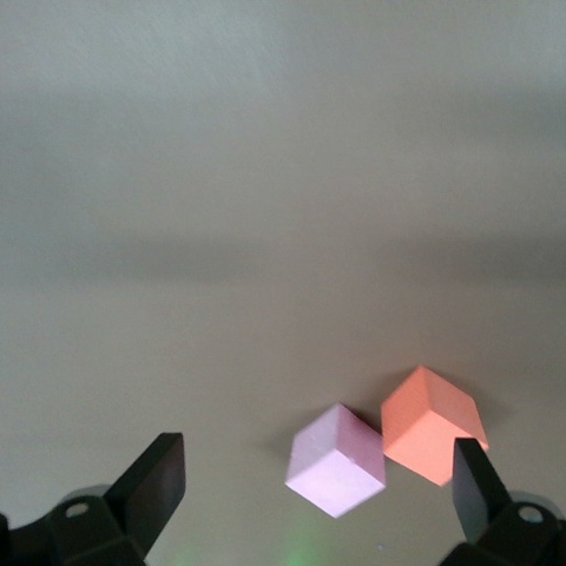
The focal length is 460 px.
### Tell me the along-axis distance from the gripper's tips to the orange block at 427,413. A rough figure will do.
19 centimetres.

### Side of the orange block at 427,413 with respect to the end effector: left or right?
Right.

### What movement along the gripper's own three axes takes its tips to the pink block at 337,471? A rough figure will do.
Right by 0 centimetres, down by 11 centimetres, forward by 21 centimetres.

